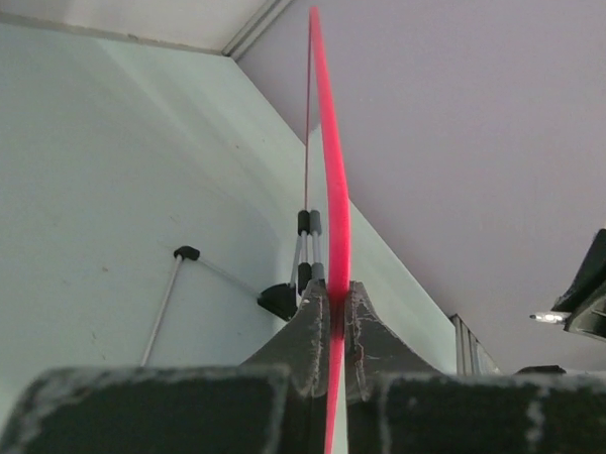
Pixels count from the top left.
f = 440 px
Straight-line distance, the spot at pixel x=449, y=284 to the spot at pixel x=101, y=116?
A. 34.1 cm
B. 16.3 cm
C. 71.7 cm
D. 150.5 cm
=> C
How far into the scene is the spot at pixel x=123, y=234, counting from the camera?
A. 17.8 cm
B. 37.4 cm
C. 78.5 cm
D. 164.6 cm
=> B
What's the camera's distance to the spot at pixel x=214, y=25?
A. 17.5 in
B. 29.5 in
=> B
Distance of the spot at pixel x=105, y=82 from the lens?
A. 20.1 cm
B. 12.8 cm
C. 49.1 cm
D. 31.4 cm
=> C
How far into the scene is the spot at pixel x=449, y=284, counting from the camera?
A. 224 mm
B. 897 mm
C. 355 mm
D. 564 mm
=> B
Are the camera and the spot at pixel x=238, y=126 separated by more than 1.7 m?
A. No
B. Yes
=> A
